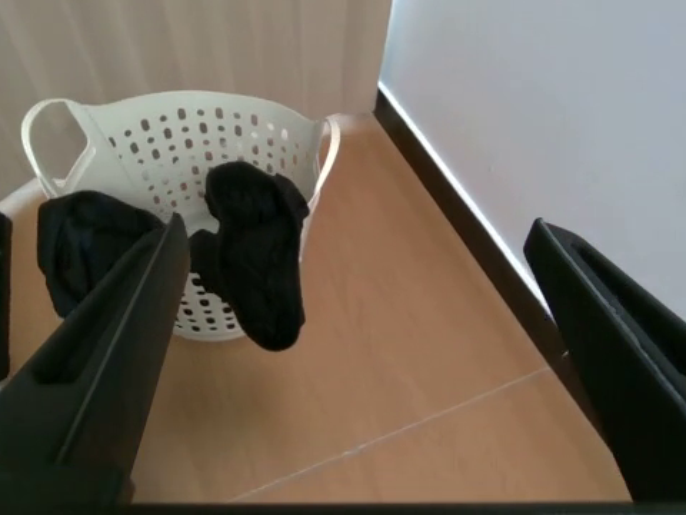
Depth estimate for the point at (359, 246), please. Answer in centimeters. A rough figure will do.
104 centimeters

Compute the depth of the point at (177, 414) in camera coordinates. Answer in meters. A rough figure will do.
0.80 meters

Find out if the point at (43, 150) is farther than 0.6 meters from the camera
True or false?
true

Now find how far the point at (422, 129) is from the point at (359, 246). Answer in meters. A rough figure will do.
0.32 meters

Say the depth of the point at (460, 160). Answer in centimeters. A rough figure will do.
100 centimeters

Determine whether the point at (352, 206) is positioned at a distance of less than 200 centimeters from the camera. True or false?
true

